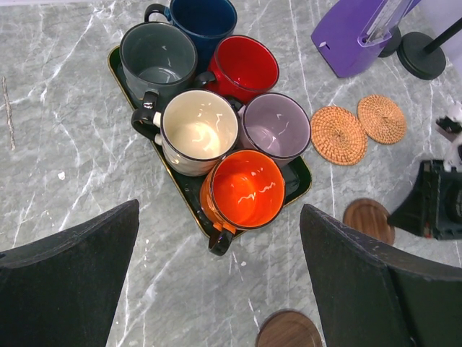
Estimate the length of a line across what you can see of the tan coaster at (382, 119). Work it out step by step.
Physical size ~ 9.7 cm
Edge pixels: (369, 96), (395, 143)
Size in pixels = sqrt((395 - 369)**2 + (143 - 96)**2) = 54 px
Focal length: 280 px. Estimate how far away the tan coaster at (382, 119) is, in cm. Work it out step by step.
Depth = focal length * physical size / size in pixels = 280 * 9.7 / 54 = 50.3 cm
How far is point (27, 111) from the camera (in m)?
0.365
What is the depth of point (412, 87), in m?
0.554
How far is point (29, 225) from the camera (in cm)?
32.8
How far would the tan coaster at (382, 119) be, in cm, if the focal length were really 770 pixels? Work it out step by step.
Depth = focal length * physical size / size in pixels = 770 * 9.7 / 54 = 138.3 cm
